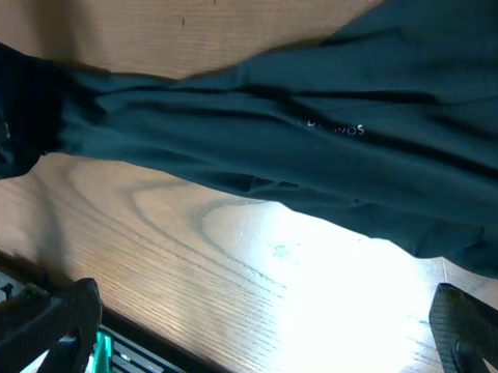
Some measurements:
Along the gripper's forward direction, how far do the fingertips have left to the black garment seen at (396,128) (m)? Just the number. 0.150
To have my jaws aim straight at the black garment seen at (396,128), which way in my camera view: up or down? up
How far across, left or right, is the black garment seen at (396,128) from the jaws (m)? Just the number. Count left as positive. -0.087
